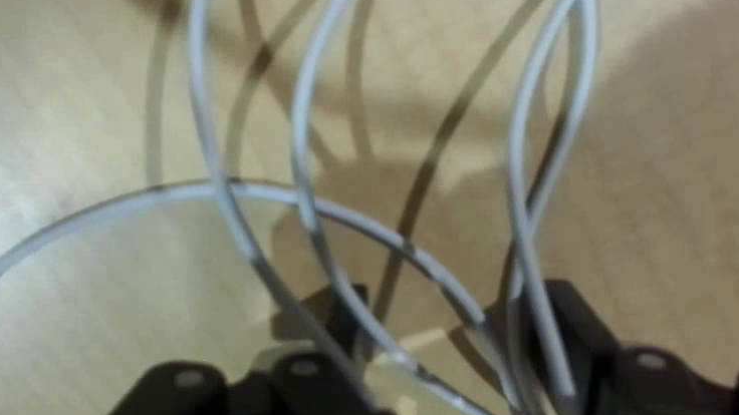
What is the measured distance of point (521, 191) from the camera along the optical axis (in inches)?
6.32

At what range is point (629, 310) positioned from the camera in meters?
0.17

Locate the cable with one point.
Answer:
[301, 97]

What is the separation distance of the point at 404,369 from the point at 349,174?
4.8 centimetres

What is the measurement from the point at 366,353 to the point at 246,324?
0.094ft

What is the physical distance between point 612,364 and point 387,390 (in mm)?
57

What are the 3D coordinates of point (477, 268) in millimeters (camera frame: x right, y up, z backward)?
(24, -14, -167)

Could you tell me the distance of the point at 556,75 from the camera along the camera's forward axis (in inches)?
6.24

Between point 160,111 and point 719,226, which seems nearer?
point 160,111

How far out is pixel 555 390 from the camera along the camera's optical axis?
0.16 metres

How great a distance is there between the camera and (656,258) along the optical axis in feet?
0.56

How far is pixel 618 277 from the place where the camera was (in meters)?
0.17

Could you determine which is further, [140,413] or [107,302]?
[107,302]

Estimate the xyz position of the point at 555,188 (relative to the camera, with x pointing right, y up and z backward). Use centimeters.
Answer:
(4.0, 0.4, -16.5)

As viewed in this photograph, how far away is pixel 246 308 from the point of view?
16.3cm

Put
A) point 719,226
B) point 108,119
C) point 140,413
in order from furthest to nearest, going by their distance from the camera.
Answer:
point 719,226 → point 108,119 → point 140,413

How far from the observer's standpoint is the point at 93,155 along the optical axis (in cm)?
15.0
